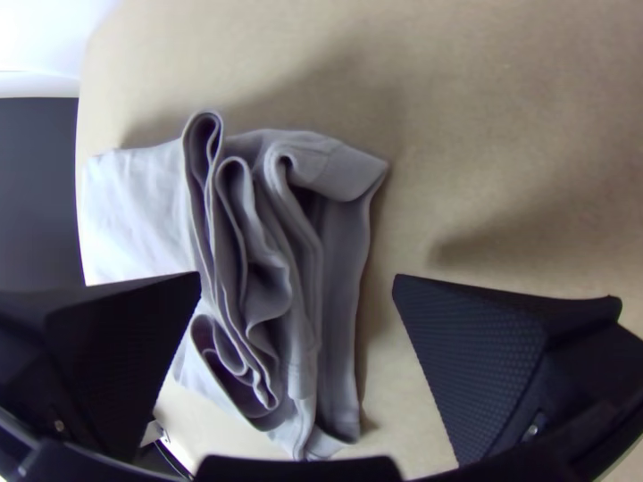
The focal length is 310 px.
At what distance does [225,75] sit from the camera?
163 mm

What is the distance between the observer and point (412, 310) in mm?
97

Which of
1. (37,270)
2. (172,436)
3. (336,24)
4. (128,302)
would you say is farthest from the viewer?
(37,270)

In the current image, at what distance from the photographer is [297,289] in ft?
0.366

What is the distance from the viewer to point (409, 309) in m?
0.099

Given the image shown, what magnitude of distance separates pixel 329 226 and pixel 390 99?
60 mm

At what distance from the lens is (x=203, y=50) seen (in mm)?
171

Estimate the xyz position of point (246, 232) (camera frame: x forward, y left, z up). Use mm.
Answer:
(105, 26, 3)

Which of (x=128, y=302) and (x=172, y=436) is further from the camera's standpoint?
(x=172, y=436)

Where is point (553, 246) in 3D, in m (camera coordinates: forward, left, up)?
(0.092, -0.088, -0.005)

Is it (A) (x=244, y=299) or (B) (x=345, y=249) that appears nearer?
(A) (x=244, y=299)

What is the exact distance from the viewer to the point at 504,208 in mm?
101

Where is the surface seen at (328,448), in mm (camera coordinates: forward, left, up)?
(156, -7, -127)

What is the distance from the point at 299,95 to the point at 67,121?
1.530m

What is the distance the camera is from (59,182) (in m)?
1.048

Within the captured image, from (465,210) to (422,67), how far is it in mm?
59

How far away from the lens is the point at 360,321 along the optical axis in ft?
0.480

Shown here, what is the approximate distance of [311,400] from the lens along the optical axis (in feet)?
0.428

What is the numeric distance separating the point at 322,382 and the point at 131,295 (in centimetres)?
11.9

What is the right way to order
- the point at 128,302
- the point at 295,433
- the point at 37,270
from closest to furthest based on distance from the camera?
1. the point at 128,302
2. the point at 295,433
3. the point at 37,270

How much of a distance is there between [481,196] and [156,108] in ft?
0.812

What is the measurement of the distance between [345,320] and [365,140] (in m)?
0.083

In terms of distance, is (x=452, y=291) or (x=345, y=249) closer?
(x=452, y=291)
